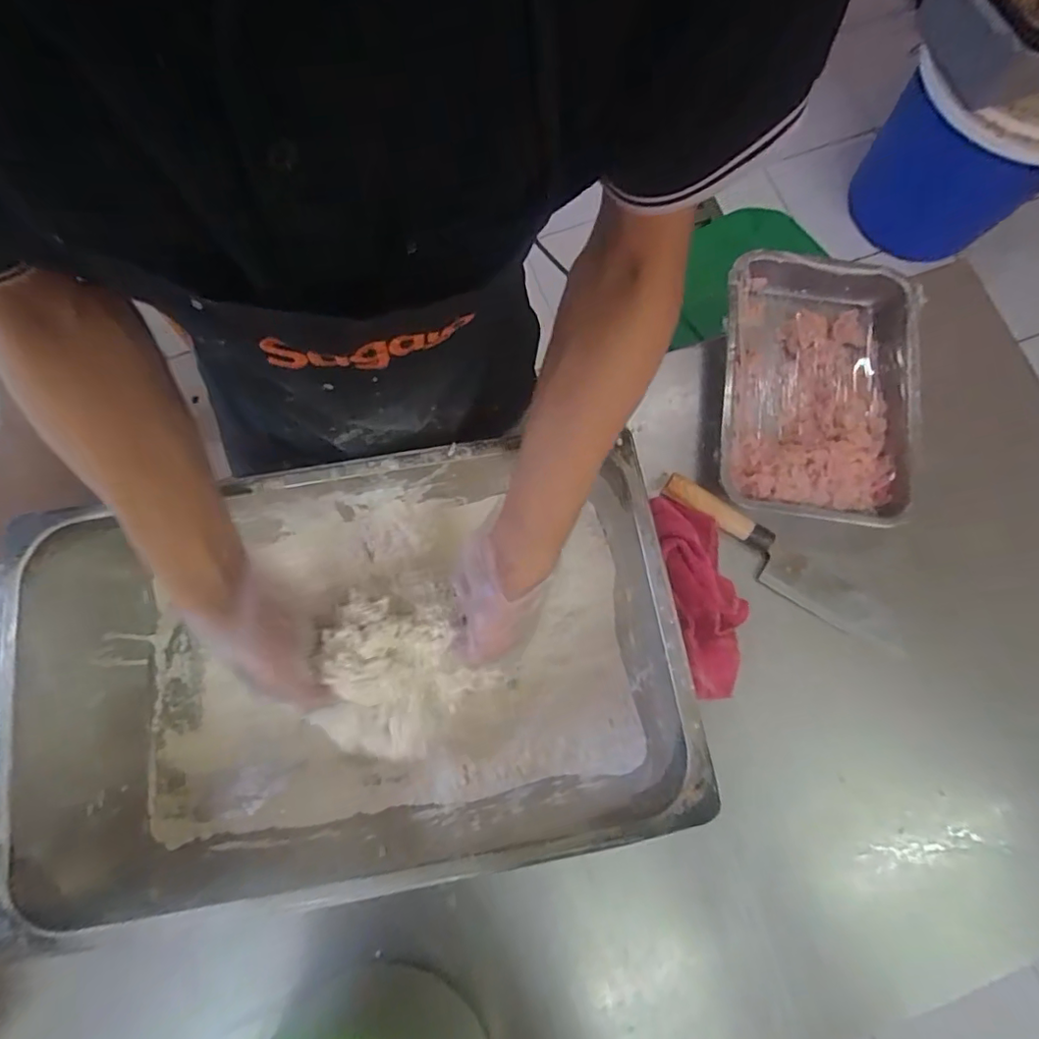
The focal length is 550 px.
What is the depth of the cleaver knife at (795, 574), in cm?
60.5
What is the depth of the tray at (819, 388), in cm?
61.1
